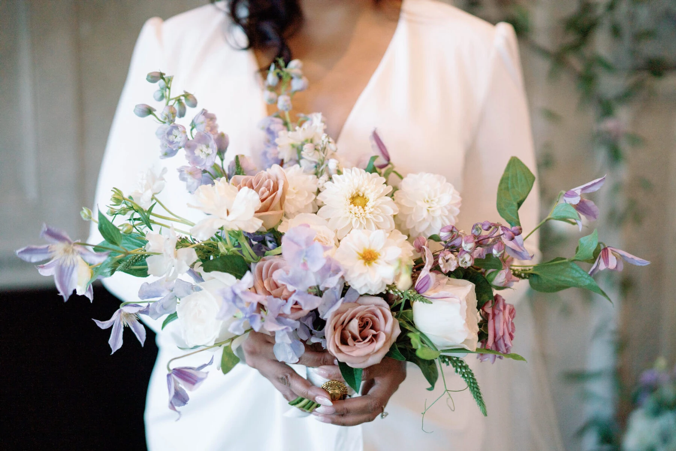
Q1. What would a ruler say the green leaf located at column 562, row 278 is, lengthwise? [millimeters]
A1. 77 millimeters

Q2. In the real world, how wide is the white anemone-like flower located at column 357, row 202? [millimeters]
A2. 72 millimeters

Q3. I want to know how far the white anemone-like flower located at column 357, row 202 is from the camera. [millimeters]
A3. 593 millimeters

